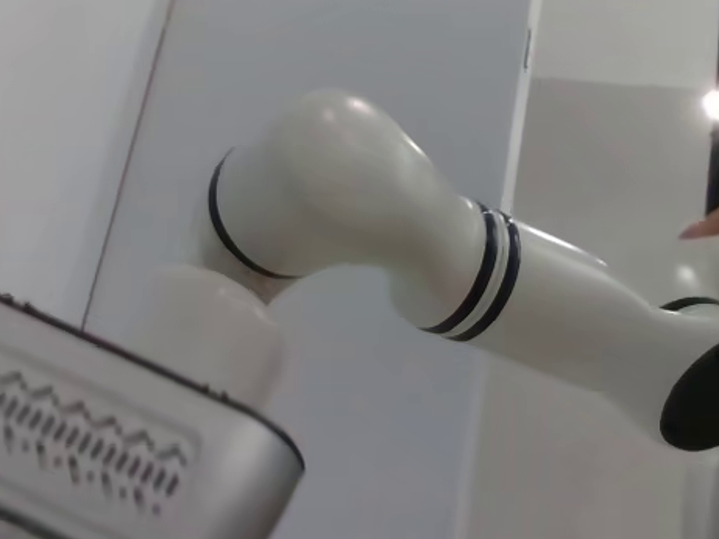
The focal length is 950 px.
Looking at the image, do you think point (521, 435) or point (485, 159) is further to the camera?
point (521, 435)

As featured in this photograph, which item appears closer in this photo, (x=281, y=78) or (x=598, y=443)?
(x=281, y=78)

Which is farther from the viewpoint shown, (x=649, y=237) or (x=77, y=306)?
(x=649, y=237)

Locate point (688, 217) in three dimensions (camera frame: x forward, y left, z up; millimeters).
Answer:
(1763, -601, 96)

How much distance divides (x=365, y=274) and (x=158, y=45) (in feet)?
1.149

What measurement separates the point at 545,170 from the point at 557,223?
0.106 metres

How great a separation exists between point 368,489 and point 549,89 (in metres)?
1.169

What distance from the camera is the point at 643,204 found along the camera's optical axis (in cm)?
175.8

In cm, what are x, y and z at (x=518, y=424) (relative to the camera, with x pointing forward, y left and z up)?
(162.7, -27.1, -26.5)

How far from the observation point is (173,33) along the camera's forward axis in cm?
102.7

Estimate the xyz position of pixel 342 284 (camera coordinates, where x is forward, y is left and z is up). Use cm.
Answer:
(91.4, 1.7, -1.4)

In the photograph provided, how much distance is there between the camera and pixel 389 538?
2.732 ft

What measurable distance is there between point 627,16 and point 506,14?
99.7 cm

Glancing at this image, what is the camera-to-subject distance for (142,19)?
987 mm

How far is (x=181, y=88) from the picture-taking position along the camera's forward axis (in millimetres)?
1004

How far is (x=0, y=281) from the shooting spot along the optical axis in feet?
2.601

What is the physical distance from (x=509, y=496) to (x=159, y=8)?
39.07 inches

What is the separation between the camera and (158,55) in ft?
3.350

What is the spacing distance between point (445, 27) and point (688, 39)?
1056mm

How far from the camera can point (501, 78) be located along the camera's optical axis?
967 mm

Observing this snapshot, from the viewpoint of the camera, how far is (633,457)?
162.0 cm
